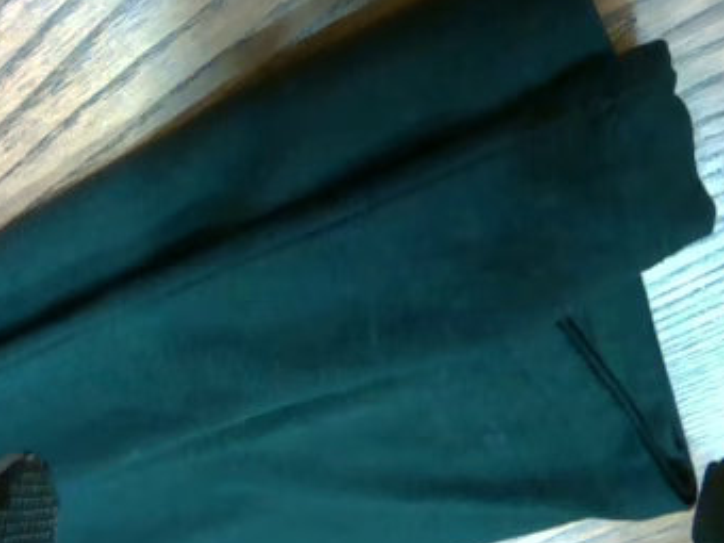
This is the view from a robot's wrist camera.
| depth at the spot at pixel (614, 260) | 171 mm |
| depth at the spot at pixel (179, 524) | 267 mm |
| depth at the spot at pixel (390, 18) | 151 mm |
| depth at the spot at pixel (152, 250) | 192 mm |
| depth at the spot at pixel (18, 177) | 181 mm |
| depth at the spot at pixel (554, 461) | 235 mm |
